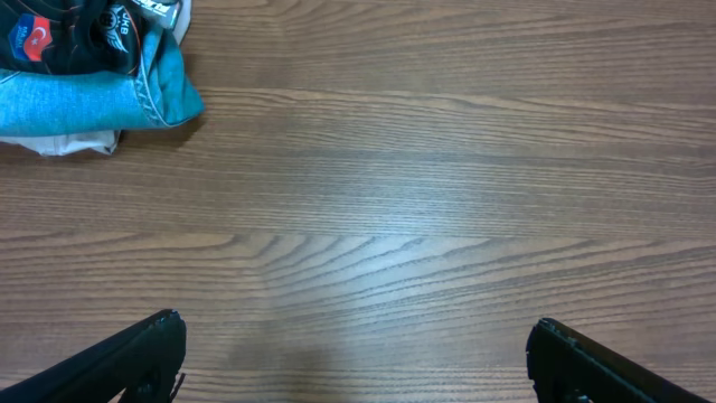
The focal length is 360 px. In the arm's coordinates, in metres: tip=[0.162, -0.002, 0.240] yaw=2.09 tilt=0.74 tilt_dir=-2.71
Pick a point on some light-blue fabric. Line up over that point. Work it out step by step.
Light-blue fabric: at (53, 105)
Where the gripper would land: (335, 313)
Error right in the image ≈ -0.238 m
Error up in the image ≈ 0.162 m
Image right, in the arm's axes = (cos(yaw), sin(yaw)) = (cos(2.09), sin(2.09)) = (-0.496, 0.868)
Image up, in the arm's axes = (-sin(yaw), cos(yaw)) = (-0.868, -0.496)
Move = error right · image right + error up · image up = -0.238 · (-0.496, 0.868) + 0.162 · (-0.868, -0.496) = (-0.023, -0.287) m
Target = tip + move = (0.162, -0.002) + (-0.023, -0.287) = (0.139, -0.289) m
Length of the move = √((-0.023)² + (-0.287)²) = 0.288 m
Lined up already (within 0.02 m)? 0.288 ≥ 0.02, so no
